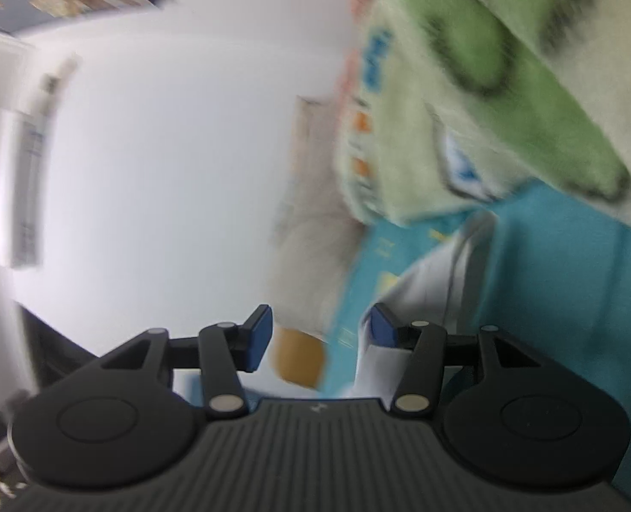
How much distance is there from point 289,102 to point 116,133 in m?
0.730

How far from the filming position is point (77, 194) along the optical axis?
1116 mm

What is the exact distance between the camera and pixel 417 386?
6.4 centimetres

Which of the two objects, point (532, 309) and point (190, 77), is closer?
point (532, 309)

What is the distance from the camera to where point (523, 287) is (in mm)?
139

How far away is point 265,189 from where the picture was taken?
3.300 ft

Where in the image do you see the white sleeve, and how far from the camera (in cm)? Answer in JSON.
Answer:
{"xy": [439, 271], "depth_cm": 13.7}

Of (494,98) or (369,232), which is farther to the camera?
(369,232)

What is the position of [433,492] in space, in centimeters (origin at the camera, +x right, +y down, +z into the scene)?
(1.7, 3.6, 3.6)

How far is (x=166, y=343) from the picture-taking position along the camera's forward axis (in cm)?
8.4

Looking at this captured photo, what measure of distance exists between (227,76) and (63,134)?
2.916 feet

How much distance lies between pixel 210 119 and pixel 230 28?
0.324m

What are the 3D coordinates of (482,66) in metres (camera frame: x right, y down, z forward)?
(0.055, -0.061, 0.080)

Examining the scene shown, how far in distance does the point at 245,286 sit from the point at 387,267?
71.1 centimetres

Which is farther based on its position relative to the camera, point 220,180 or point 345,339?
point 220,180

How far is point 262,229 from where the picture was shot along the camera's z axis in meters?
1.036

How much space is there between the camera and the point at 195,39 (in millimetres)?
912

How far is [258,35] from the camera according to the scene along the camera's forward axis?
0.835 meters
